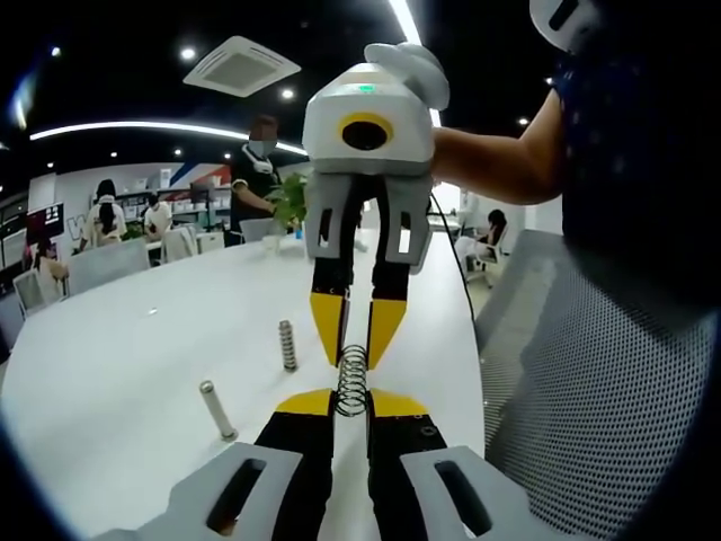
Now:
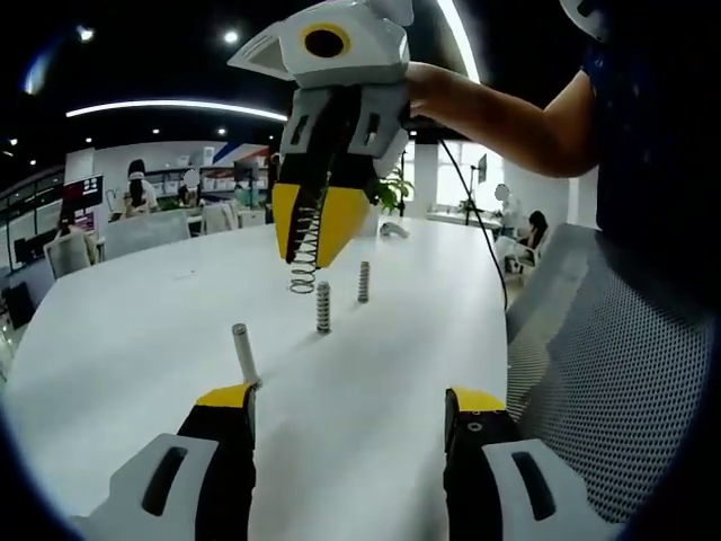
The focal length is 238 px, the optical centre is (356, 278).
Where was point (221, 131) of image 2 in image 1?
[177, 152]
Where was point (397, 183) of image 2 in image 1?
hidden
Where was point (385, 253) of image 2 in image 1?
hidden
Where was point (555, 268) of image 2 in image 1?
[523, 276]
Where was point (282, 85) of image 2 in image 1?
[236, 101]
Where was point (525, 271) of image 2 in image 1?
[488, 268]
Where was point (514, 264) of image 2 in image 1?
[476, 263]
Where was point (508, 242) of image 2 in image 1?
[468, 242]
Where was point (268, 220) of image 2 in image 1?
[228, 242]
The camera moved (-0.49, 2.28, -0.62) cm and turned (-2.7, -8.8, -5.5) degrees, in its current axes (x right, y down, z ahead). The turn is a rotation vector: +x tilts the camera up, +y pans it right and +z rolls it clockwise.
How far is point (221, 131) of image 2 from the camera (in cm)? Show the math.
Match in image 1: (177, 152)
Lens distortion: too large to triangulate
Depth by eye ≈ 363.5 cm
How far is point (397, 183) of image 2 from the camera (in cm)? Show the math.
Match in image 1: hidden, so can't triangulate
Depth by eye ≈ 90.6 cm
